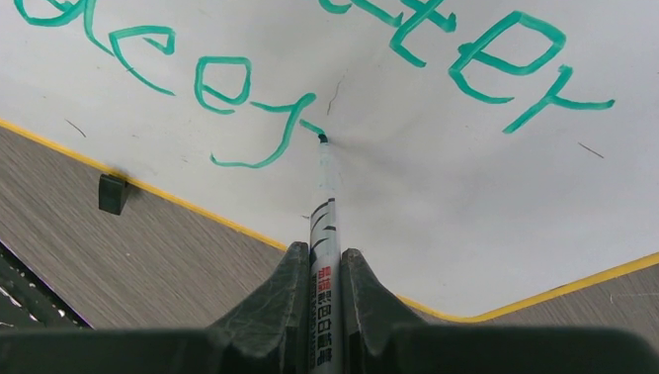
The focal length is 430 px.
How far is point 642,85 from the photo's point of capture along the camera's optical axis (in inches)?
4.80

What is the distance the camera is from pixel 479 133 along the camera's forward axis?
0.154 m

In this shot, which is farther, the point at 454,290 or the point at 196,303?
the point at 196,303

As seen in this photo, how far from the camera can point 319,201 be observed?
151mm

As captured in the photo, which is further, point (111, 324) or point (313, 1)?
point (111, 324)

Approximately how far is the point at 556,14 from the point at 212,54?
11.4 cm

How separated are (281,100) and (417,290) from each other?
0.531 ft

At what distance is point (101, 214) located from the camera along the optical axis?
0.945 ft

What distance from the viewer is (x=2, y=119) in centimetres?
24.1

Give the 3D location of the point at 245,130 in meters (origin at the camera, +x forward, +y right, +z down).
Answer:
(0.192, -0.037, -0.025)

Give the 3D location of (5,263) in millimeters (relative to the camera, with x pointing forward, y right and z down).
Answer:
(287, -219, 52)

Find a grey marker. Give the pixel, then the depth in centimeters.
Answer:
[324, 209], 14.9 centimeters

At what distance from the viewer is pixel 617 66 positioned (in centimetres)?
12.0

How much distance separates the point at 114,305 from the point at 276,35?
24.4 cm

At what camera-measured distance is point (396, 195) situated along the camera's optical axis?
198 mm

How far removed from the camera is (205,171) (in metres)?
0.228

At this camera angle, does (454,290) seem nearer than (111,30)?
No

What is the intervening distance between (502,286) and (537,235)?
0.186 feet
